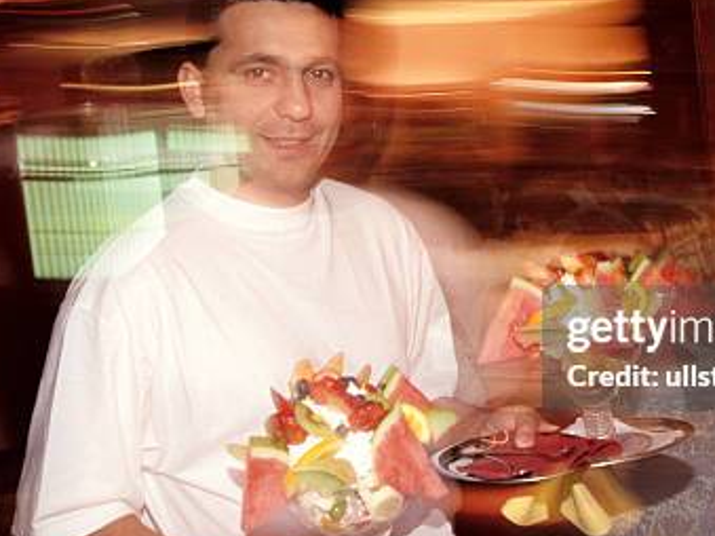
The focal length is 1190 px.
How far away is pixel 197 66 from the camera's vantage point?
1.70 metres

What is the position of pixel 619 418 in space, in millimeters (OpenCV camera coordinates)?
(390, 225, 1765)

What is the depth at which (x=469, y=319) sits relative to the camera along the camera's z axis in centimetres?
175

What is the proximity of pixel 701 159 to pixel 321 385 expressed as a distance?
638 mm

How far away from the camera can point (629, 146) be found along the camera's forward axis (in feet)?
5.53

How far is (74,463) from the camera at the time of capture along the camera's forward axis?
1.75 metres

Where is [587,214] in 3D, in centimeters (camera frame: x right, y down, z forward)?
(33, -8, 170)

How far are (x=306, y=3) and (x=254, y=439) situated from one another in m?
0.63

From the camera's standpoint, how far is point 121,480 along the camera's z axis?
5.65 ft

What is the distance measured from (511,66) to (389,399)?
51 centimetres

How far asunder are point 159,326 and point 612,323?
0.65 meters

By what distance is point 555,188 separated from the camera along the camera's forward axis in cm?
169

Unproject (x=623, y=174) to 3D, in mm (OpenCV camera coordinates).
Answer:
(382, -135, 1687)

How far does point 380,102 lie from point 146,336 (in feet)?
1.55

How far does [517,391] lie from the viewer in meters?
1.76

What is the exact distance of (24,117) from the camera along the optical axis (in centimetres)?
173

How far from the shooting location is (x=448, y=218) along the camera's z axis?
173 cm

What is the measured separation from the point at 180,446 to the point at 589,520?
2.04ft
